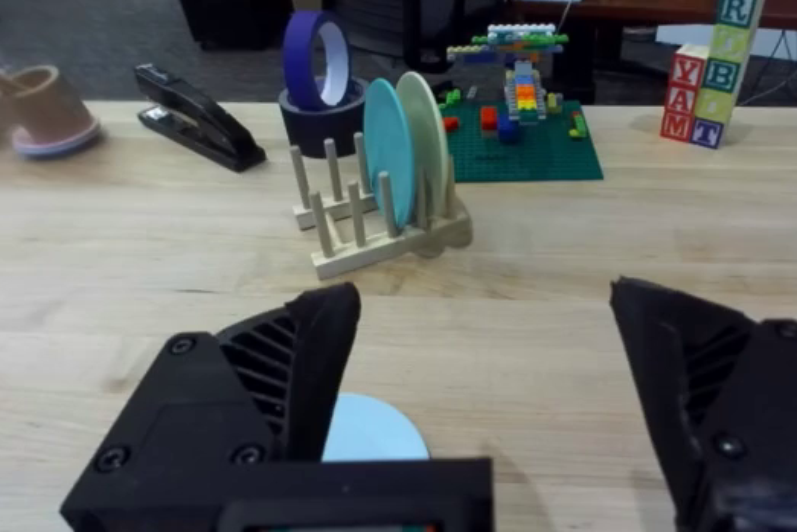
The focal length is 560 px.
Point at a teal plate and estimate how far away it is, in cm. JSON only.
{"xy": [386, 121], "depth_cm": 41.7}
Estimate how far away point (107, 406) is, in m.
0.338
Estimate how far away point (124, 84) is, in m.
2.789
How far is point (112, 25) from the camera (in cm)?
348.7
